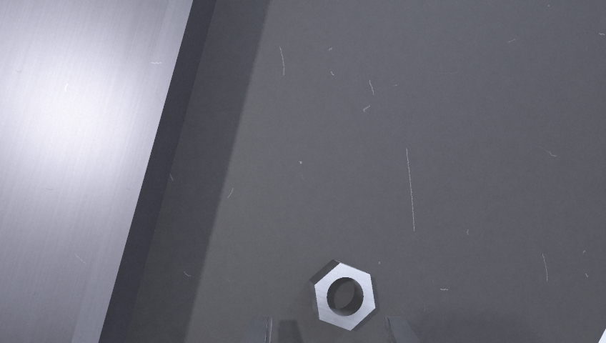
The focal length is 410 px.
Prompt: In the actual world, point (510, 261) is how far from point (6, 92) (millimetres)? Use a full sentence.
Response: A string stretched from point (510, 261) to point (6, 92) would measure 248 mm.

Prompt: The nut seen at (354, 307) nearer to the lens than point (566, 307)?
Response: Yes.

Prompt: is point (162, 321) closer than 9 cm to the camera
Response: No.

